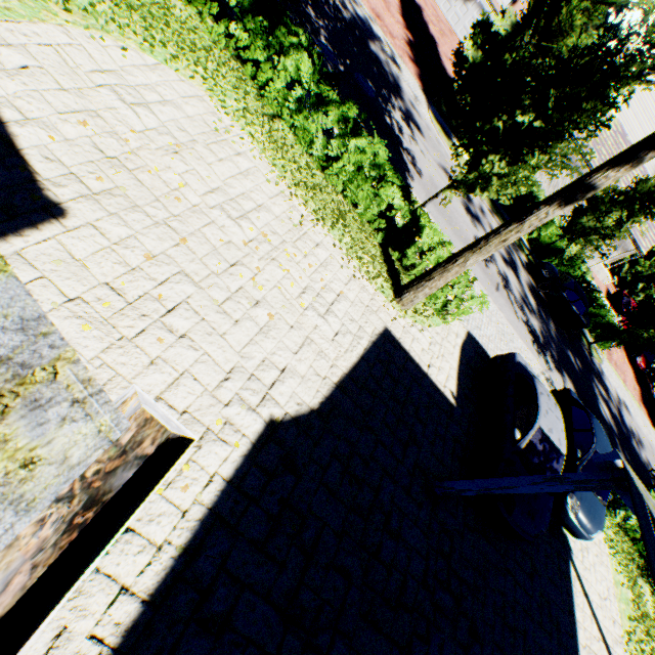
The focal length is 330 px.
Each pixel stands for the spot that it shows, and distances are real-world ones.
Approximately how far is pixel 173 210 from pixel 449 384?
25.4 ft

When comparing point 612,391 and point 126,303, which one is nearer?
point 126,303

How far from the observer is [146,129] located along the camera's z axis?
5.70 metres

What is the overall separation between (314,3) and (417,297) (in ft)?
46.7

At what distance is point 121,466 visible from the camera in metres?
1.04

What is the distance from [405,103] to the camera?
16.9 m

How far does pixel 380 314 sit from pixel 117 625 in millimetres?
6770

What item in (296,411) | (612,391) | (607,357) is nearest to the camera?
(296,411)

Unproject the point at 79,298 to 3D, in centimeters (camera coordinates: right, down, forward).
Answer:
(-306, -36, 404)

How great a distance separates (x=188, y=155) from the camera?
6090 millimetres

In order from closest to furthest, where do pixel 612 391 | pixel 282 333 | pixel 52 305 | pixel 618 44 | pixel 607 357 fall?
pixel 52 305 → pixel 282 333 → pixel 618 44 → pixel 612 391 → pixel 607 357

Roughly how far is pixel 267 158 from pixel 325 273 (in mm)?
3018

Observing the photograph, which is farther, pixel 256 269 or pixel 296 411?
pixel 256 269

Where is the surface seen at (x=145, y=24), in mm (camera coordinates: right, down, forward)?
(-3675, -6138, 6625)

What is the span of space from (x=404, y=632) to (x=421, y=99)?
23.4m

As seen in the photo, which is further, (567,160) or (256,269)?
(567,160)

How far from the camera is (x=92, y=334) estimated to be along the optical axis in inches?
157

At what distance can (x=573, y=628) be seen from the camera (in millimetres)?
8289

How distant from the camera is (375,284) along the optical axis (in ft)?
27.9

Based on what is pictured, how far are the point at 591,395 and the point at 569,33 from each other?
63.2ft

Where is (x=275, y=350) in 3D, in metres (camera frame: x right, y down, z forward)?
(-0.89, 0.40, 5.66)

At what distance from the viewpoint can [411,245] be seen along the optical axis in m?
9.10

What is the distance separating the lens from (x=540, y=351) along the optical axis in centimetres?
1548
